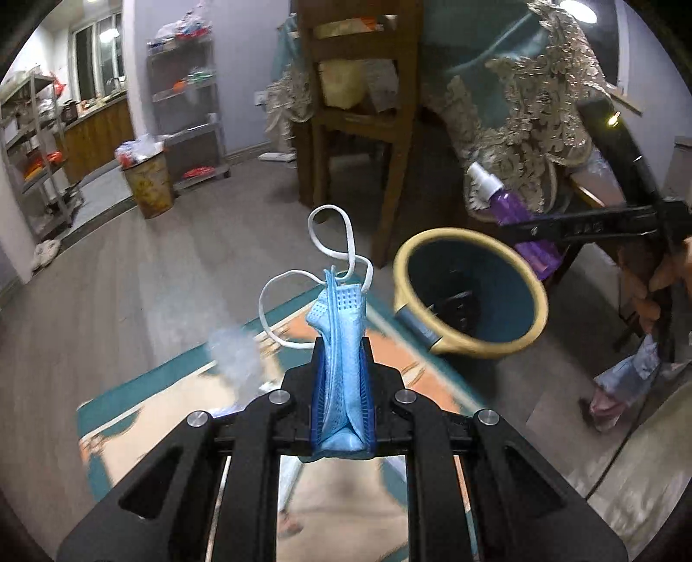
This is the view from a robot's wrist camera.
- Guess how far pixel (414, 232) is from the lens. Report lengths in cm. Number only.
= 90.8
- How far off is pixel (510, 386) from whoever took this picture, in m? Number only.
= 0.502
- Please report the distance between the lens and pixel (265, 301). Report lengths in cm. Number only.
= 68.3
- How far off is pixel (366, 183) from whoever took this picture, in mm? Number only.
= 1182
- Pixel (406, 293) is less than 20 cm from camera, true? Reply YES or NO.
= NO
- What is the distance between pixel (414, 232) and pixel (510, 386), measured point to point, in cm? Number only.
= 60.2
